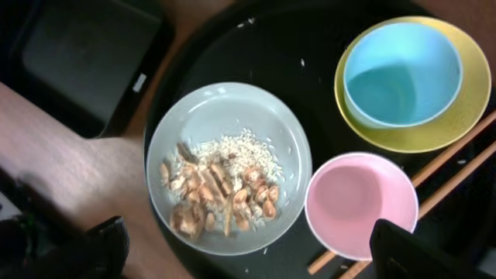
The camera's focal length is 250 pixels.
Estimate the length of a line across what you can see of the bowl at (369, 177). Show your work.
True span ≈ 7.9 cm
Edges: (313, 234), (404, 173)
Apparent span = √((404 − 313)² + (234 − 173)²) = 110 px
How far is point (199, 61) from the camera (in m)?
0.32
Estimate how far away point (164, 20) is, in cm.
32.0
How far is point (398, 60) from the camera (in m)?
0.22
